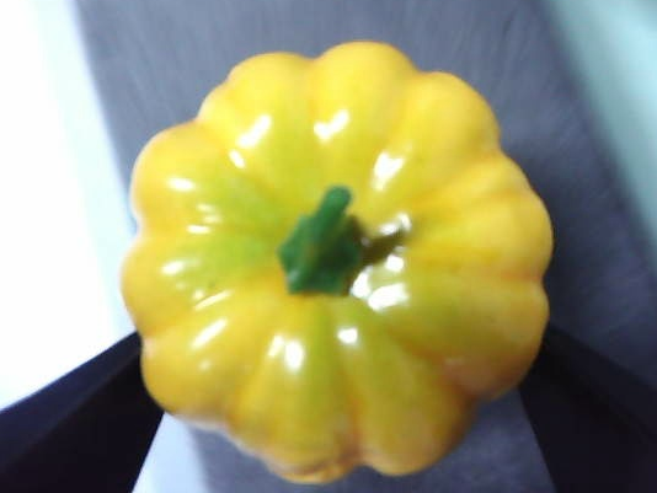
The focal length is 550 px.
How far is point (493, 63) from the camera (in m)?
0.19
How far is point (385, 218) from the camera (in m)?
0.10
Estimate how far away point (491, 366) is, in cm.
9.0
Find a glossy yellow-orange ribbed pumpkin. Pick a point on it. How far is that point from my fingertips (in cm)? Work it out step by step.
Where the fingertips would meet: at (347, 329), depth ≈ 12.3 cm
Glossy yellow-orange ribbed pumpkin: at (336, 260), depth ≈ 9.0 cm
Ahead = object depth - fingertip depth = 9.0 - 12.3 = -3.3 cm
Right of the fingertips ≈ -0.2 cm
Down from the fingertips ≈ -1.9 cm
Total distance = √(ahead² + right² + down²) = √((-3.3)² + (-0.2)² + (-1.9)²) = 3.8 cm
